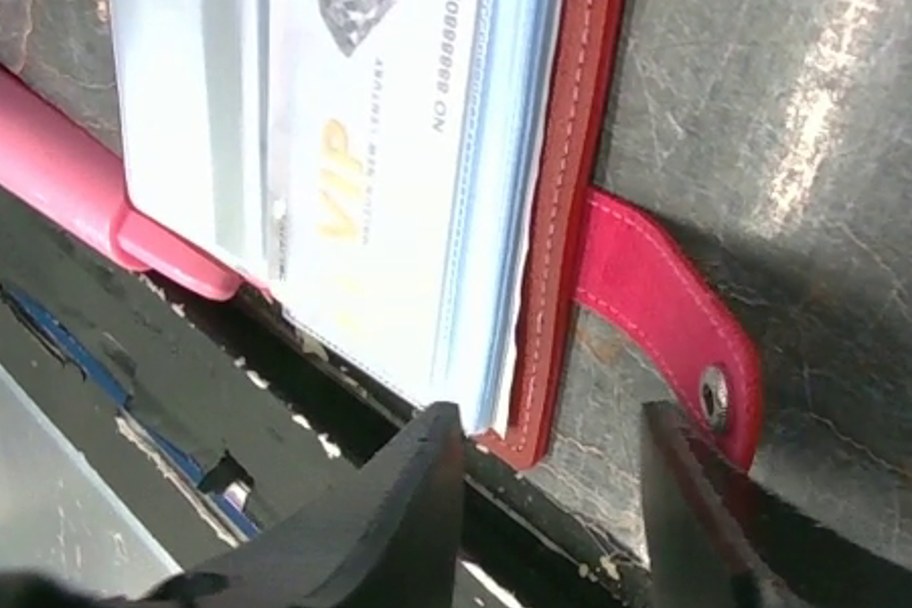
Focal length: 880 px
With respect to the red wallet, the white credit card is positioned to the left in the frame.
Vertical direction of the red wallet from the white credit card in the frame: down
